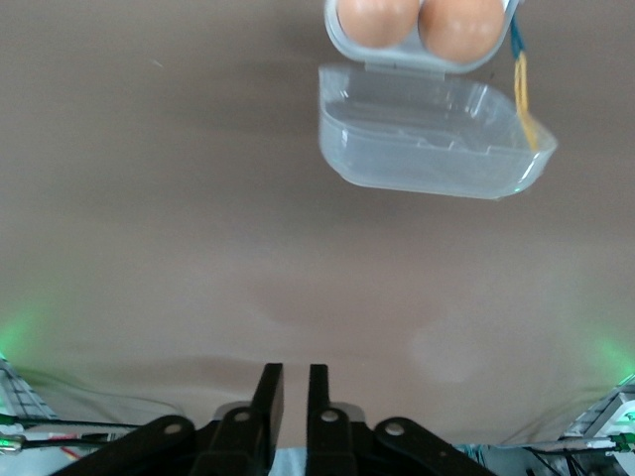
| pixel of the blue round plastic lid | not in the image |
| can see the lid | yes |
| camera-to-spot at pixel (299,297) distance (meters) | 0.417 |
